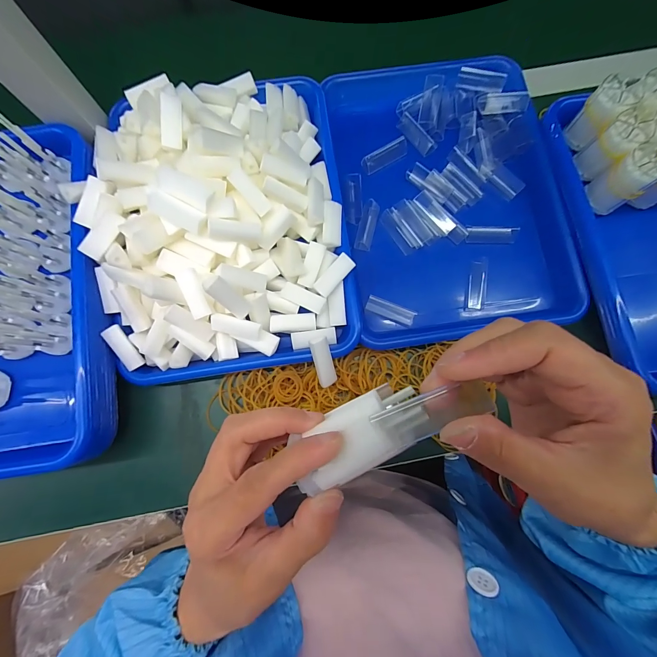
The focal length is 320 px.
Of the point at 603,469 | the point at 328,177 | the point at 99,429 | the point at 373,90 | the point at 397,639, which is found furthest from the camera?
the point at 373,90

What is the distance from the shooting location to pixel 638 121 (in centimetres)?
30.9

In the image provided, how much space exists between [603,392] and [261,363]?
10.52 inches

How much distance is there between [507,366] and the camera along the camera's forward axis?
0.427 feet

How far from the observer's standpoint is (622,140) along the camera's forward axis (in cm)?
31.2

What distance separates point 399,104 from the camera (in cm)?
39.0

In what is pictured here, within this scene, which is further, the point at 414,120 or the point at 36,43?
the point at 414,120

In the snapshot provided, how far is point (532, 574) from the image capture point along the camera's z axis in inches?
11.07

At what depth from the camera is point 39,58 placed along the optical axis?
0.920 feet

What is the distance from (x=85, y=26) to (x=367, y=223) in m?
1.064

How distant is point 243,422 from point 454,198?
0.343 m

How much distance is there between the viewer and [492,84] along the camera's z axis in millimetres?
378

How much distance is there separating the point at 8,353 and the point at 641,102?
65.1cm

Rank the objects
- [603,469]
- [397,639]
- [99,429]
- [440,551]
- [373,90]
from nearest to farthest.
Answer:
[603,469], [397,639], [440,551], [99,429], [373,90]

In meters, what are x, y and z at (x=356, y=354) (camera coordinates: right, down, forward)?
(0.029, 0.027, 0.341)

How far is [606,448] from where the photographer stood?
134 mm

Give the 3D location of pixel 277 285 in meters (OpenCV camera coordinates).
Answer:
(-0.053, -0.045, 0.336)

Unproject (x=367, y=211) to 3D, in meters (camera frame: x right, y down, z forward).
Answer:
(0.044, -0.133, 0.366)

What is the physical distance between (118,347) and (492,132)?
0.480 meters

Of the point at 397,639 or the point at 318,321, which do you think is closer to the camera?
the point at 397,639

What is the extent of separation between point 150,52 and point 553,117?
1112 millimetres

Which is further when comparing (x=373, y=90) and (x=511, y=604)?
(x=373, y=90)

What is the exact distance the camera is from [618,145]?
0.313m
